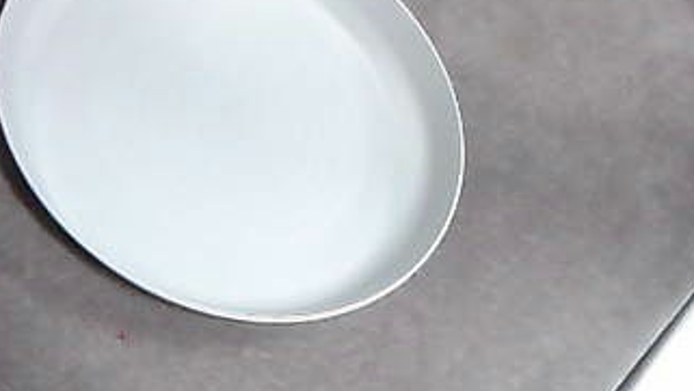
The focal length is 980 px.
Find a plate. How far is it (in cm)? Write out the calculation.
Position in the image: (230, 111)
Edge pixels: (7, 0), (448, 220)
Apparent span = √((448 - 7)² + (220 - 0)²) = 493 px
Real span ≈ 18.8 cm
Distance = focal length · real span / apparent span = 980 · 18.8 / 493 = 37.4 cm
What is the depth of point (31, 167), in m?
0.343
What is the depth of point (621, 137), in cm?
47.6
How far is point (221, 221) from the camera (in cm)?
37.0
